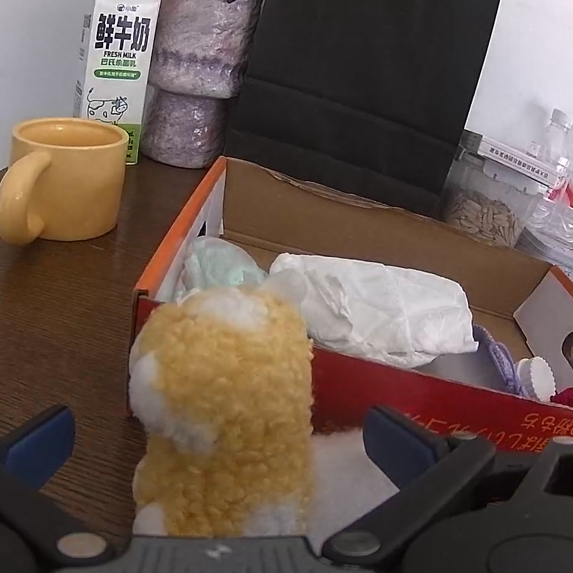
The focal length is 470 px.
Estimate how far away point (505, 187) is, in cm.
45.5
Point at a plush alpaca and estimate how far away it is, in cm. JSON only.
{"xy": [223, 415], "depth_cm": 12.2}
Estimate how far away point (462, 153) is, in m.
0.47
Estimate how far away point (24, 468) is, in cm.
10.2
